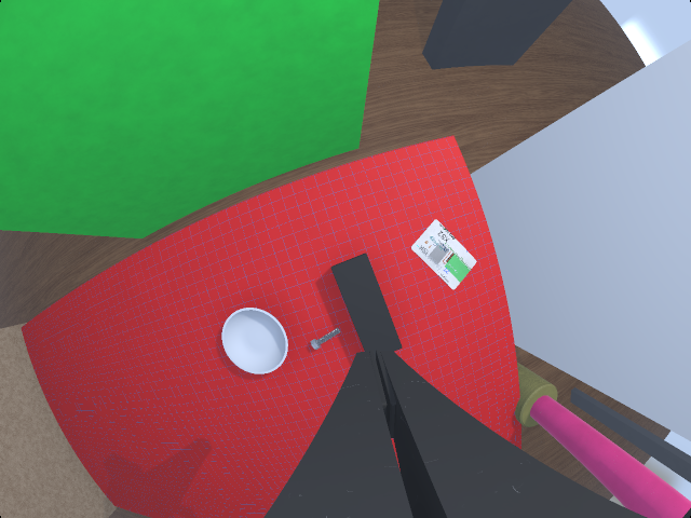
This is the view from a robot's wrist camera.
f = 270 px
Of the bowl @ (255,340) and the spot at (520,50), the one in front from the camera's view is the bowl @ (255,340).
The camera sees the card @ (444,254) at a depth of 34.5 centimeters.
Looking at the spot at (406,140) and the bolt @ (324,339), the one further back is the spot at (406,140).
The difference in camera distance, the spot at (557,357) minus the spot at (571,149), is 21.9 centimeters.
The distance of the bolt @ (324,339) from the bowl @ (255,340) is about 9.7 centimeters.
The direct distance between the card @ (444,254) and the block @ (366,304) works out to 12.8 centimeters.
